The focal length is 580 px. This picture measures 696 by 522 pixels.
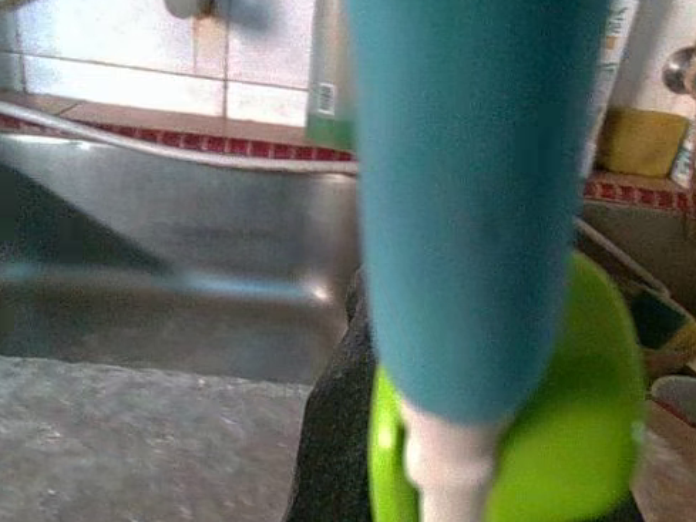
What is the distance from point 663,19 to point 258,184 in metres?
0.416

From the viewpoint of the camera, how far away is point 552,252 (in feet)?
0.164

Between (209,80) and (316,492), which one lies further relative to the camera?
(209,80)

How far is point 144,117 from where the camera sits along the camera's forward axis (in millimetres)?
529

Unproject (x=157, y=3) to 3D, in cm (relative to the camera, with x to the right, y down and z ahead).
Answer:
(-17.4, -23.5, 51.6)

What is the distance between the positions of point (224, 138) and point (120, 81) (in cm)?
12.9

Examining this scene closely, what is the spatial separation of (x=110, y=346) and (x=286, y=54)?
30.3 cm

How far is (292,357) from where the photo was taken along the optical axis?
0.480 metres

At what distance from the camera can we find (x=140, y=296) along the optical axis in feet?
1.699

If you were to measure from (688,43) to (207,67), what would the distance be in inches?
18.46

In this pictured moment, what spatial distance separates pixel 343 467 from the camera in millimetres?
65

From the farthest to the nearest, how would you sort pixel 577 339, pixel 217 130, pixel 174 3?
pixel 217 130, pixel 174 3, pixel 577 339

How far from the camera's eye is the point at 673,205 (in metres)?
0.528

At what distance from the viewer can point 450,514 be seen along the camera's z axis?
0.061 meters

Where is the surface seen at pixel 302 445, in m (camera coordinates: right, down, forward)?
(-0.005, 0.022, 0.070)

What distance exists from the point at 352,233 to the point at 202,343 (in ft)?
0.511

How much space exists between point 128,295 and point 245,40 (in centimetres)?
25.7

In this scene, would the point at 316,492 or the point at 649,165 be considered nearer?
the point at 316,492

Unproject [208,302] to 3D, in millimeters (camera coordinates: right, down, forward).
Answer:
(-126, 37, 526)

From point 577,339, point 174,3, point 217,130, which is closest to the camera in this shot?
point 577,339

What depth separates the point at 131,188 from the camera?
1.635ft

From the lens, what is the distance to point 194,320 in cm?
50.8

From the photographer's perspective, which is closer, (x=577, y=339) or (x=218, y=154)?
(x=577, y=339)
